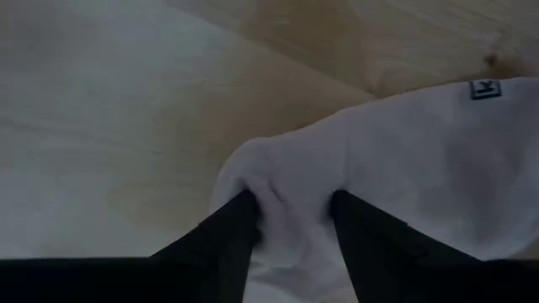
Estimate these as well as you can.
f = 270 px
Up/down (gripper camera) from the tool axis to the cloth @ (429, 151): up
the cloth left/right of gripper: right
